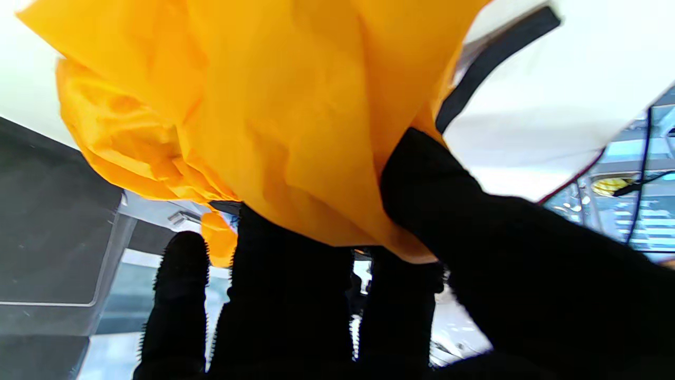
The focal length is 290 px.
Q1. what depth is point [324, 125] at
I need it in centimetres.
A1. 7.8 cm

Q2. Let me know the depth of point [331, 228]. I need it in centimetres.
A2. 8.4 cm

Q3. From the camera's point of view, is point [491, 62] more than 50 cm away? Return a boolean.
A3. false

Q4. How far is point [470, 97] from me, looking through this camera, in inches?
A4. 10.4 in

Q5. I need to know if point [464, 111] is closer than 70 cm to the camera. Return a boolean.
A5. true

